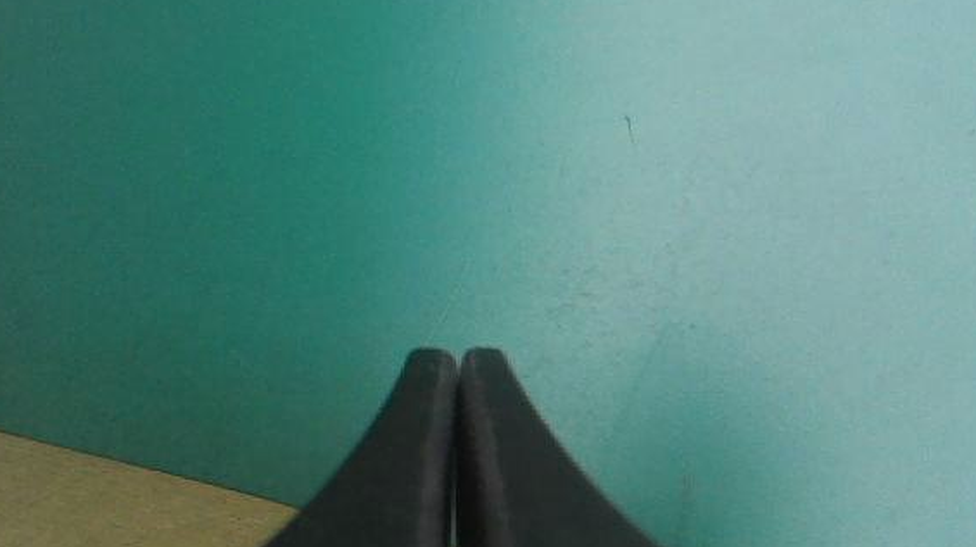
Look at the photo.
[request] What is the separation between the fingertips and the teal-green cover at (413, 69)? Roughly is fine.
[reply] 0.29 m
